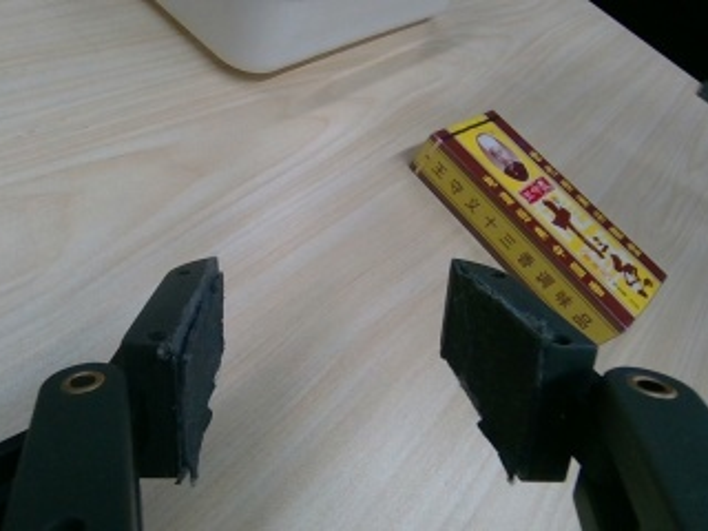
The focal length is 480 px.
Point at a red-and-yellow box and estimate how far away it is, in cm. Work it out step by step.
Position in the image: (538, 224)
Edges: (437, 130), (635, 317)
Size in the image = sqrt((635 - 437)**2 + (317 - 130)**2) = 272 px
Actual size ~ 11.9 cm
Depth = focal length * actual size / size in the image = 480 * 11.9 / 272 = 21.0 cm
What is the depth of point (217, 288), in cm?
9.7
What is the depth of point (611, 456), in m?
0.064
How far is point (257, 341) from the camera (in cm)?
16.7
